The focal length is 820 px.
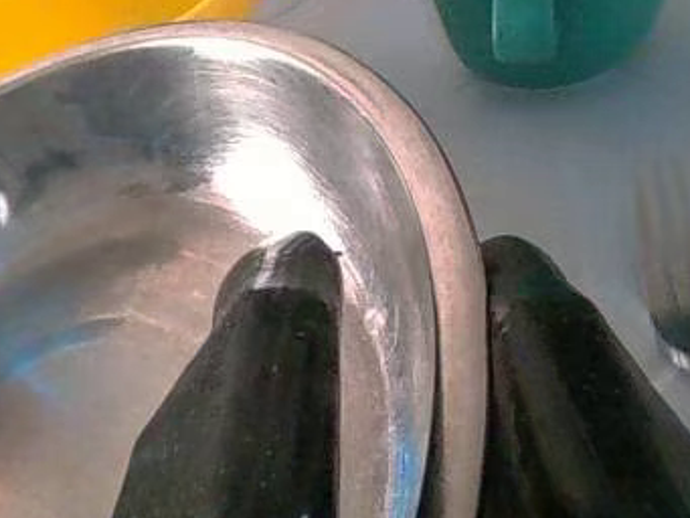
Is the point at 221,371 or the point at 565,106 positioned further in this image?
the point at 565,106

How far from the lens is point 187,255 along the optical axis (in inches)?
6.55

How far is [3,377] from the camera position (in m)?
0.174

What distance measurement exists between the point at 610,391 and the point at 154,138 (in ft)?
0.389

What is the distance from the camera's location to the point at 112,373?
0.537 ft

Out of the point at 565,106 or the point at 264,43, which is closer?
the point at 264,43

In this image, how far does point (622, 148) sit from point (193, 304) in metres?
0.129

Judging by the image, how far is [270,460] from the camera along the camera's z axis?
0.062 metres

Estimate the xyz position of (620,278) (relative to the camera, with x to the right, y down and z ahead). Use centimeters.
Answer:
(6.3, 0.4, 19.0)

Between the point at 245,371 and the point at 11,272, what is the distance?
0.125m

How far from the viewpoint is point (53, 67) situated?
0.531 feet

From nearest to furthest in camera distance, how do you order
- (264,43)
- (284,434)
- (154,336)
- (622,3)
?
(284,434) → (264,43) → (154,336) → (622,3)

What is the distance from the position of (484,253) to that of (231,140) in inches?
3.02

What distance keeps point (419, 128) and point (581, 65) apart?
0.459ft

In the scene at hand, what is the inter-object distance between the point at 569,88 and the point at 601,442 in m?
0.204

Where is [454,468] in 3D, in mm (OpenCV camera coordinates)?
(9, 18, 71)

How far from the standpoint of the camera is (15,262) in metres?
0.176

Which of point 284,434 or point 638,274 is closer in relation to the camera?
point 284,434

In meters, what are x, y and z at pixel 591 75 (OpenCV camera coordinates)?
(0.071, -0.053, 0.236)

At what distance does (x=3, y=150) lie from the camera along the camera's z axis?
16.8cm

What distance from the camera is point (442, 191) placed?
96 millimetres

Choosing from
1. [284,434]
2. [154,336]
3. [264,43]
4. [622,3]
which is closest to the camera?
[284,434]

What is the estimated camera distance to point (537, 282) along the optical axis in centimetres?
8.2
